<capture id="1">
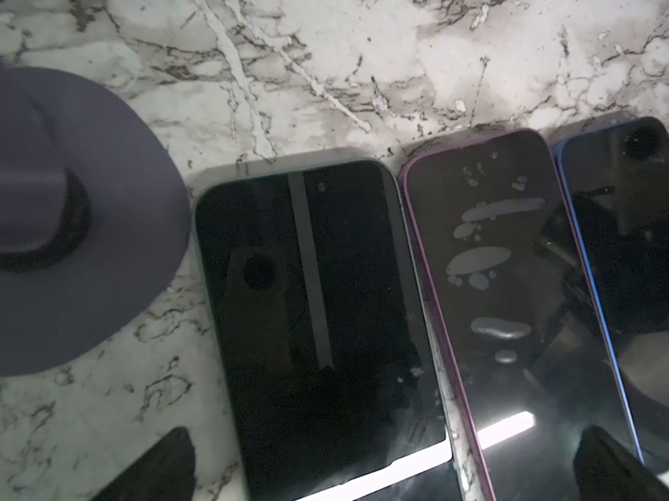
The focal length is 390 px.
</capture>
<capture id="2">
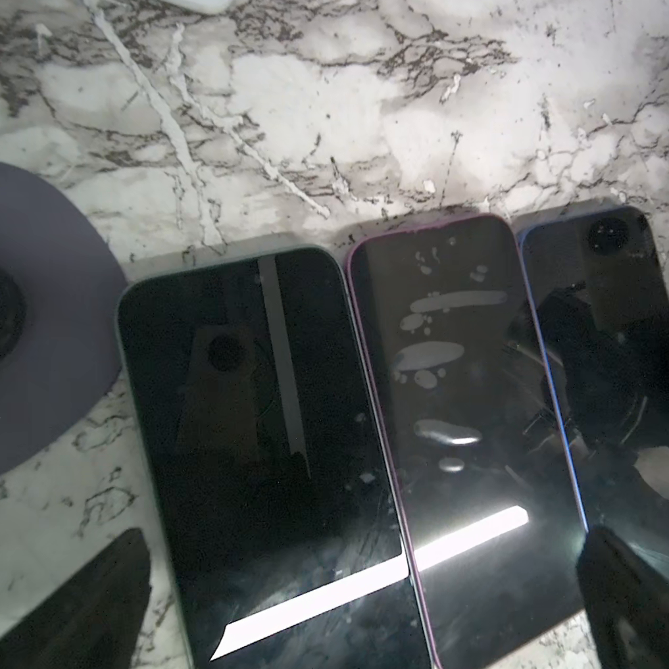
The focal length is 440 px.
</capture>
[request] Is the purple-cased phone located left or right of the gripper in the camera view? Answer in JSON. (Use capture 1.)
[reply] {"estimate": "right"}
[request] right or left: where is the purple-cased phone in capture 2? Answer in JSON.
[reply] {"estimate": "right"}
